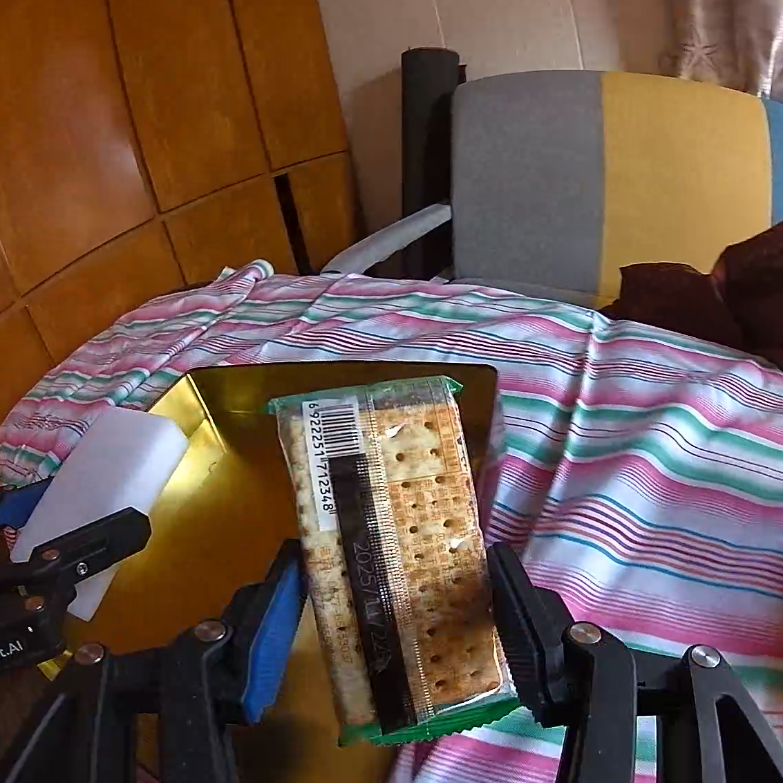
Operator: How much jaw opening does the cracker packet near <376, 457> require?
(A) 2.8 cm
(B) 1.7 cm
(C) 1.0 cm
(D) 4.6 cm
Robot: D
